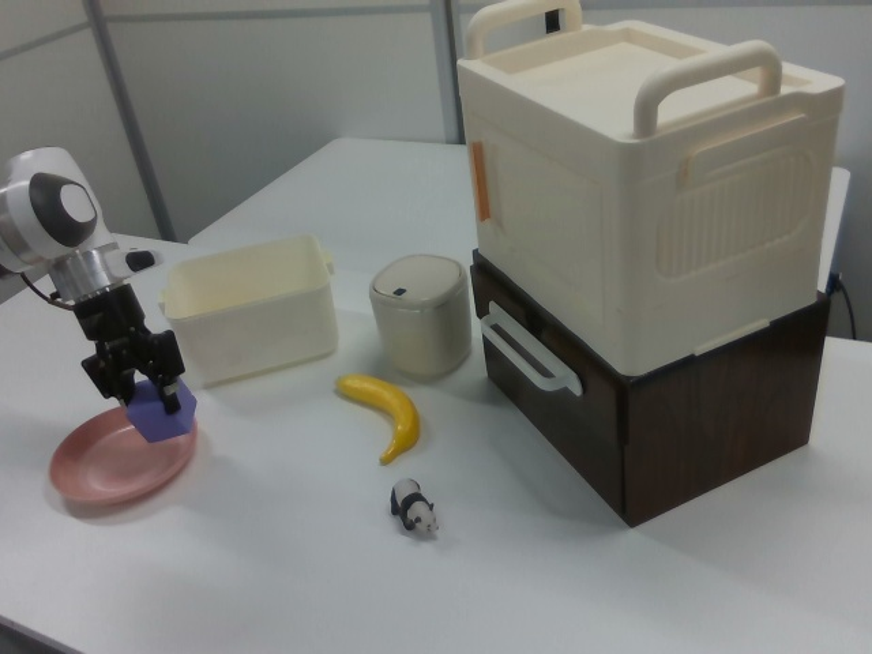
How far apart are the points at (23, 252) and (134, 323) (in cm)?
16.4
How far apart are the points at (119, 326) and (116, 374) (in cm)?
7.4
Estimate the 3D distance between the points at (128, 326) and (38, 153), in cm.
22.7
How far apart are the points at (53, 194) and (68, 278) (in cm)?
12.8
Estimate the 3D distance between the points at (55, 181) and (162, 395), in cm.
29.2
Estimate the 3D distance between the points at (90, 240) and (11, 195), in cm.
12.0
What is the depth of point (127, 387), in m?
1.08
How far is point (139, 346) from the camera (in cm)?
103.5
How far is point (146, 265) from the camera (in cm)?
103.1
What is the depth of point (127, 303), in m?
1.03
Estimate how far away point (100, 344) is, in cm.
105.5
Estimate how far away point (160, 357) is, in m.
1.03
